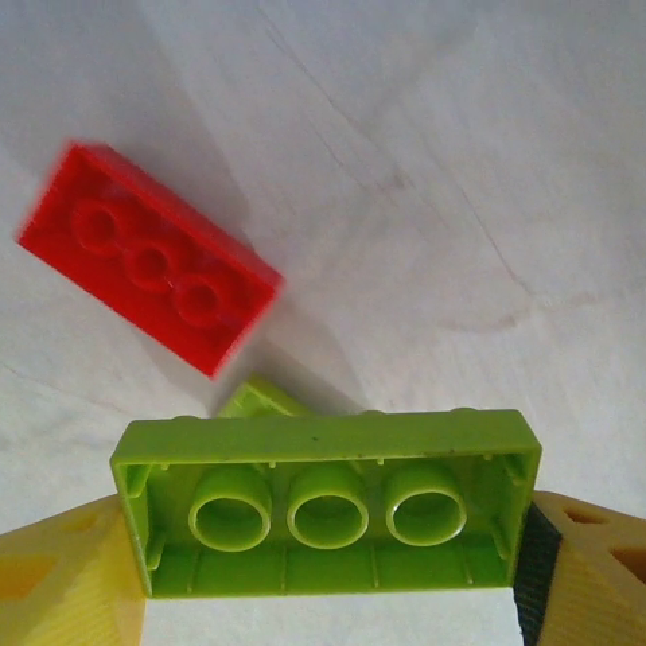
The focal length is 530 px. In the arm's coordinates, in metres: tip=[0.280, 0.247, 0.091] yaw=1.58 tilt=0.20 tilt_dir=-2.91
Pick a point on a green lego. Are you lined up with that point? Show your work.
Green lego: pixel (327, 502)
Spot straight below the gripper: (331, 524)
Gap right in the image ≈ -0.001 m
Gap up in the image ≈ 0.005 m
Image right, in the arm's axes = (cos(yaw), sin(yaw)) = (cos(1.58), sin(1.58)) = (-0.009, 1.000)
Image up, in the arm's axes = (-sin(yaw), cos(yaw)) = (-1.000, -0.009)
Move = gap right * image right + gap up * image up = -0.001 * (-0.009, 1.000) + 0.005 * (-1.000, -0.009) = (-0.005, -0.001) m
Goal = tip + move = (0.280, 0.247) + (-0.005, -0.001) = (0.275, 0.246) m
Length of the move = sqrt((-0.005)^2 + (-0.001)^2) = 0.005 m
Lined up (within 0.02 m)? 0.005 < 0.02, so yes
